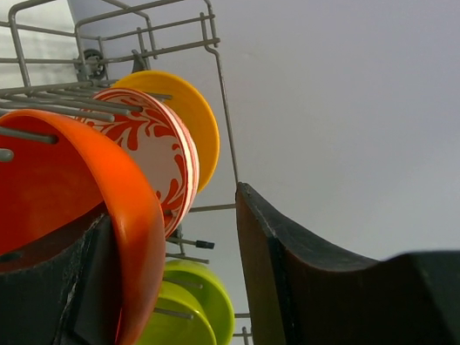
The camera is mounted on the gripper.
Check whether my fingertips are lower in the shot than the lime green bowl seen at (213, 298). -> No.
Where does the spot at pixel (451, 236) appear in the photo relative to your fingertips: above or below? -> In the photo, the spot at pixel (451, 236) is below the fingertips.
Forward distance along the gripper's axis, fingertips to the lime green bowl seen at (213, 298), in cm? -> 1.9 cm forward.
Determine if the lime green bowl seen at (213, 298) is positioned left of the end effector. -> no
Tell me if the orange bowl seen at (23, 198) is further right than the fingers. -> no
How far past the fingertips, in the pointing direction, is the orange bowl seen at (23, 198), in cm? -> I'd say 1.4 cm.
